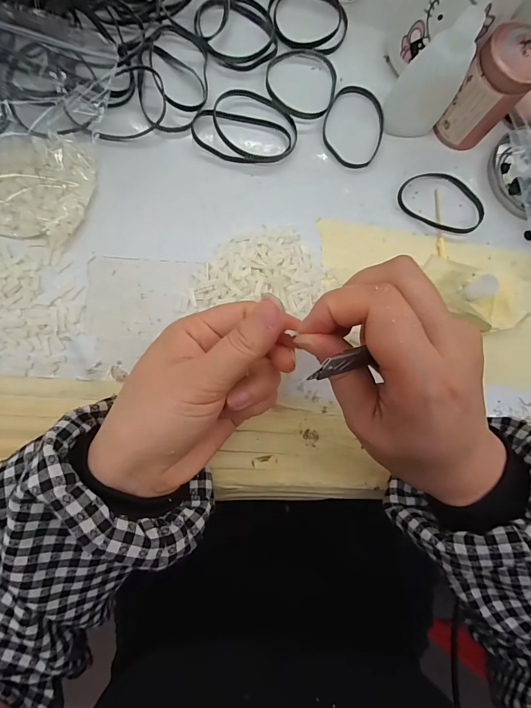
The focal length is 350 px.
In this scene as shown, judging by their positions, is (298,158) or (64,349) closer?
(64,349)

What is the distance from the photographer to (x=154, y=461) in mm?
170

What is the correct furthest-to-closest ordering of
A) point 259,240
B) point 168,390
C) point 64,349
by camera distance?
point 259,240 → point 64,349 → point 168,390

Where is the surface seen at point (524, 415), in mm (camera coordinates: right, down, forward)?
(198, 47, 272)

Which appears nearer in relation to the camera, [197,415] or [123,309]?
[197,415]

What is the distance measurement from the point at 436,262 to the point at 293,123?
152 mm

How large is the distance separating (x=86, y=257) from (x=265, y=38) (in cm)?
22.1

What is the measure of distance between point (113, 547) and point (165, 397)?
7.2 cm

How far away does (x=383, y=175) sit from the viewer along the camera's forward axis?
0.933 ft

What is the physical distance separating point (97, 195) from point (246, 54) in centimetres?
16.3

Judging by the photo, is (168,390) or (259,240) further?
(259,240)

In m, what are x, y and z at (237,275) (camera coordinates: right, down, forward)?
(-0.019, -0.054, 0.243)

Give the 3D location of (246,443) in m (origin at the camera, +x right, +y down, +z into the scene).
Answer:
(-0.013, 0.060, 0.236)

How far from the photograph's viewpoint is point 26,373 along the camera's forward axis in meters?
0.22

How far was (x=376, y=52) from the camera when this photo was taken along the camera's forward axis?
0.983 feet

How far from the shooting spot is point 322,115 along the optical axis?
28.1cm

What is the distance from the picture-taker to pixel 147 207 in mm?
251

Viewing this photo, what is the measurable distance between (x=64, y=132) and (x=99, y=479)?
0.769 feet

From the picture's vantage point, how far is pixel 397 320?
0.451 feet

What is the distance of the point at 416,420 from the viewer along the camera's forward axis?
5.67 inches

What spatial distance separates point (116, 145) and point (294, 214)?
0.13 m

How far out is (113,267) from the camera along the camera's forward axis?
244mm

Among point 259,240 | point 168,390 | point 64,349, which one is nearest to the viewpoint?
point 168,390
